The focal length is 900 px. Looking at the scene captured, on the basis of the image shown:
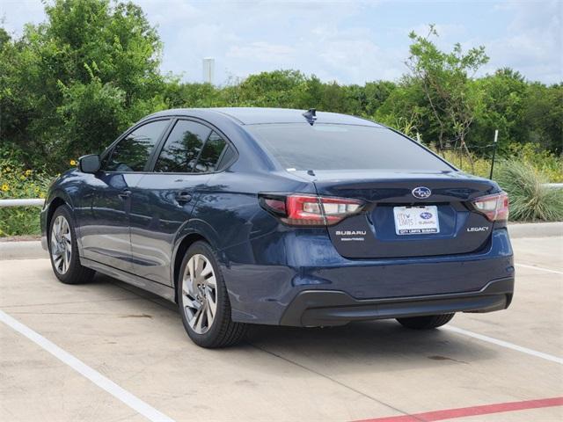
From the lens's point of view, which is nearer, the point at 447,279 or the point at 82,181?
the point at 447,279

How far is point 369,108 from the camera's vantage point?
65.5 meters

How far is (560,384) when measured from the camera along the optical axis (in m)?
5.56

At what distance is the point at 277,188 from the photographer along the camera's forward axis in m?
5.57

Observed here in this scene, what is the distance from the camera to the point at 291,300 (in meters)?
5.43

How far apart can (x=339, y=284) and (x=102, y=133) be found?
49.8 feet

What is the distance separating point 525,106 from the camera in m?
52.7

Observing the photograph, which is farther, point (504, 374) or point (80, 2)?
point (80, 2)

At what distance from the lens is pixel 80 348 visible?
614 centimetres

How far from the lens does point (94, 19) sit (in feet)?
68.6

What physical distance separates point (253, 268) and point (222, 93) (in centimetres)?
3704

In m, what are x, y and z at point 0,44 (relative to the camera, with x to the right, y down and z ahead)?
(-9.65, -5.72, 30.98)

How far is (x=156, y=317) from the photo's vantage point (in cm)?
721

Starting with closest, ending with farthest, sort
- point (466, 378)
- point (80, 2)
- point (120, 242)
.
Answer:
1. point (466, 378)
2. point (120, 242)
3. point (80, 2)

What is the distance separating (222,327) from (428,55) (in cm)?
1664

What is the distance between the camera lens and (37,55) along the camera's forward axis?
67.6 feet

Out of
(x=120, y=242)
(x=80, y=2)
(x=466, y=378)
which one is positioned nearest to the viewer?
(x=466, y=378)

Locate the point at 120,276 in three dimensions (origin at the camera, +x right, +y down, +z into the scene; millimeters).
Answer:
(-1334, 544, 7500)

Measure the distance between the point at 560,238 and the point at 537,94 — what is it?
1649 inches

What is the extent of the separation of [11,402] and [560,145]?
4749cm

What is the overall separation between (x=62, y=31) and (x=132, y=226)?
48.8ft

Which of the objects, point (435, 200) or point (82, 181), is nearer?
point (435, 200)

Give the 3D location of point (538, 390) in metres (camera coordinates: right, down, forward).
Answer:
(1.54, 1.08, 5.41)
